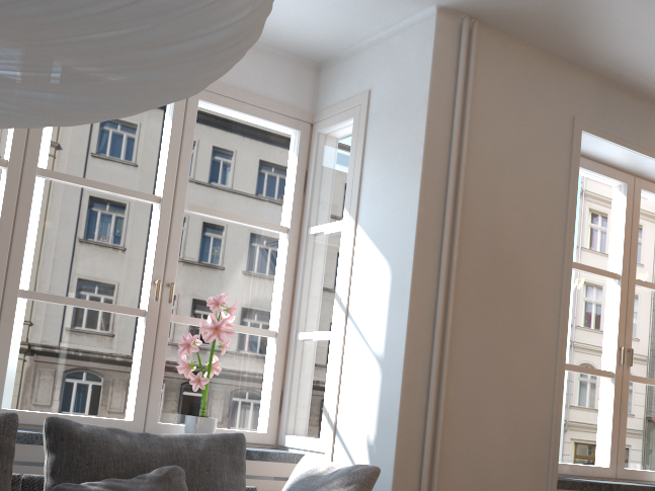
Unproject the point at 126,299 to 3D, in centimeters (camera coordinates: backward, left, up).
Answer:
(-5303, 1190, -319)

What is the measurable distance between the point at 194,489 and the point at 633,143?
110 inches

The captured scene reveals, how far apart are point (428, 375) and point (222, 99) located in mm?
1699

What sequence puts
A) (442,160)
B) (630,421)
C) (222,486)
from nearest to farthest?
(222,486)
(442,160)
(630,421)

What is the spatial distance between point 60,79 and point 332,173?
30401 millimetres

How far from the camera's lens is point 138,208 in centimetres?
5406

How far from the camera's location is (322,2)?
4.03 m

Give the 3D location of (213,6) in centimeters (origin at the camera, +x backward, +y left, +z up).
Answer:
(-132, 16, 34)

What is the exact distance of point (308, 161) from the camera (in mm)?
4651

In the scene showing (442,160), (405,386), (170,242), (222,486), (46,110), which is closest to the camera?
(46,110)

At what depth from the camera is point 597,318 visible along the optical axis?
48638 mm

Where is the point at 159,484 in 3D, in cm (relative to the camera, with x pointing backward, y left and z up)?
(-318, 60, -86)

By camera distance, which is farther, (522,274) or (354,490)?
(522,274)

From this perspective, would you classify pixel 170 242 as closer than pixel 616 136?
Yes

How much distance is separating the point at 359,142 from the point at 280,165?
169 ft

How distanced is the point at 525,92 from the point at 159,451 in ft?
7.59

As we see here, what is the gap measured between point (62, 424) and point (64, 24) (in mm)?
2263

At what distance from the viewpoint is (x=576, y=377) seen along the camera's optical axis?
47670mm

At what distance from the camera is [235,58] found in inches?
61.5

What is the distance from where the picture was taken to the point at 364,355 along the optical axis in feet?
12.8

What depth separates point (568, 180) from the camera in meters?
4.30

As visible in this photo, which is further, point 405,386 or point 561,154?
point 561,154

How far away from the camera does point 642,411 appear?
47.8m
